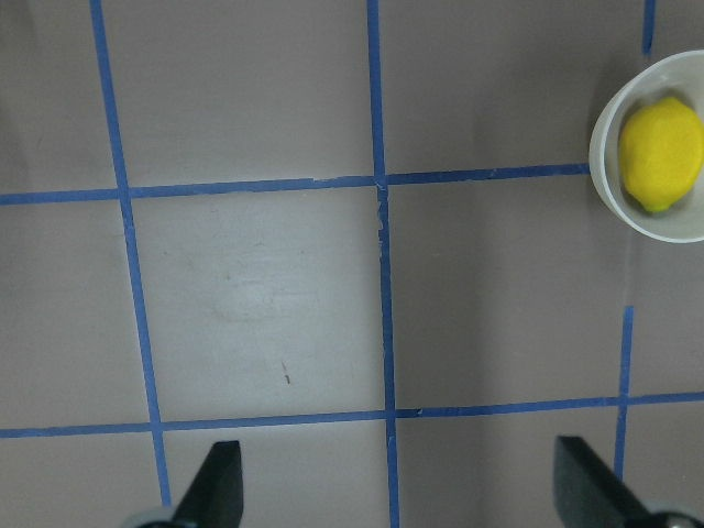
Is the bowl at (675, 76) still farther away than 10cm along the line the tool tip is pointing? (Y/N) Y.
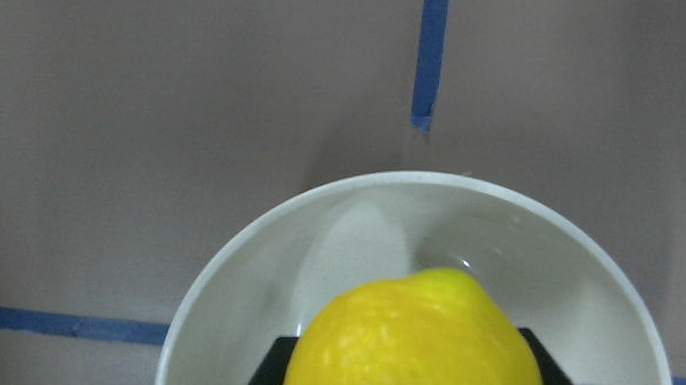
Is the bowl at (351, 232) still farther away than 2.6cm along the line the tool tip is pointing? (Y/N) Y.
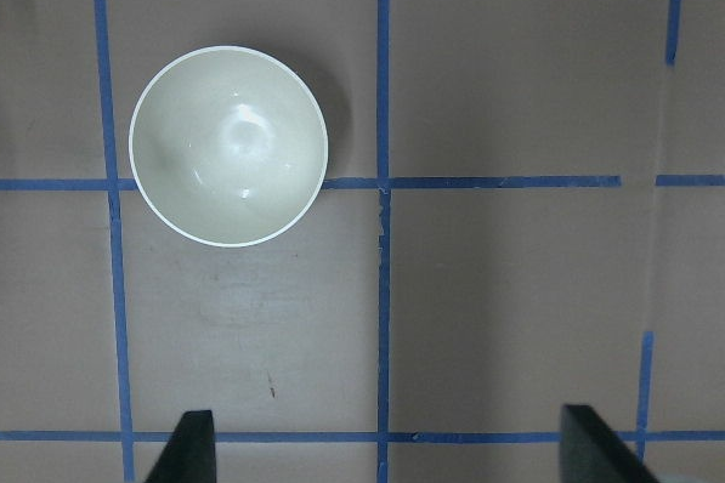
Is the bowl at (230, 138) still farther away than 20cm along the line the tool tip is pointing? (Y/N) Y.
